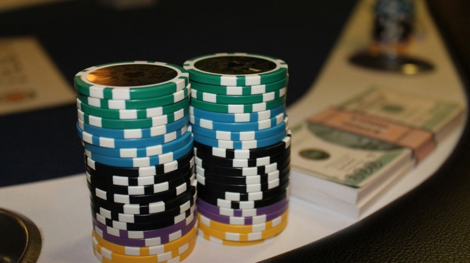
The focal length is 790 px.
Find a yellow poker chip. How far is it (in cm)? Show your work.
Pixel: (145, 248)
Opposite edges: (103, 247), (195, 236)
Size in the image = √((195 - 103)² + (247 - 236)²) = 93 px
Actual size ≈ 3.5 cm
Distance from the camera = focal length × actual size / size in the image = 790 × 3.5 / 93 = 29.7 cm
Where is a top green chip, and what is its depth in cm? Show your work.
Pixel: (131, 80)
Opposite edges: (74, 82), (188, 78)
Size in the image = √((188 - 74)² + (82 - 78)²) = 114 px
Actual size ≈ 4.2 cm
Distance from the camera = focal length × actual size / size in the image = 790 × 4.2 / 114 = 29.1 cm
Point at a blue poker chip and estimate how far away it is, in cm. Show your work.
Pixel: (133, 132)
Opposite edges: (79, 130), (187, 123)
Size in the image = √((187 - 79)² + (130 - 123)²) = 108 px
Actual size ≈ 3.8 cm
Distance from the camera = focal length × actual size / size in the image = 790 × 3.8 / 108 = 27.8 cm
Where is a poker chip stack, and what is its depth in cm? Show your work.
Pixel: (239, 146)
Opposite edges: (235, 53), (243, 245)
Size in the image = √((243 - 235)² + (245 - 53)²) = 192 px
Actual size ≈ 7.5 cm
Distance from the camera = focal length × actual size / size in the image = 790 × 7.5 / 192 = 30.9 cm
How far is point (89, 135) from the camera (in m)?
0.28
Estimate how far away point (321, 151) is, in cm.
37.8
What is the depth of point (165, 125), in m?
0.28
